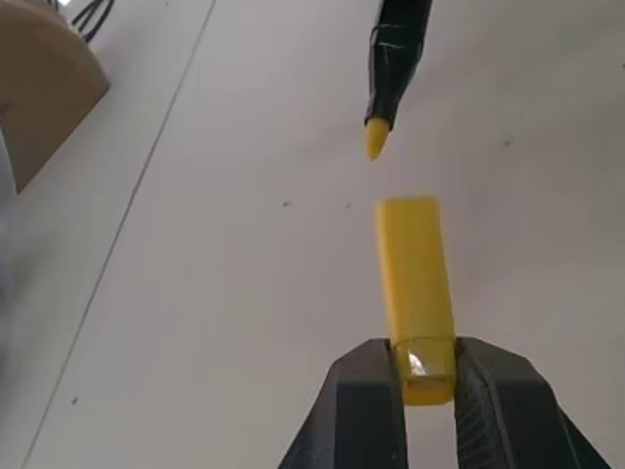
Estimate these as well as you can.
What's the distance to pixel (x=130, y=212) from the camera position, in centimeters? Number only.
34.4
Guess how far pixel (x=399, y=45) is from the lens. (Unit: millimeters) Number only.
132
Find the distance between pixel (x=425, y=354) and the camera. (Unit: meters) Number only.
0.094
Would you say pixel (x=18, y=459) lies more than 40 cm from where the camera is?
no
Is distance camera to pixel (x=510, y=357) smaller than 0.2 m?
yes
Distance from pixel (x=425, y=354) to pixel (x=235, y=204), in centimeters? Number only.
18.4
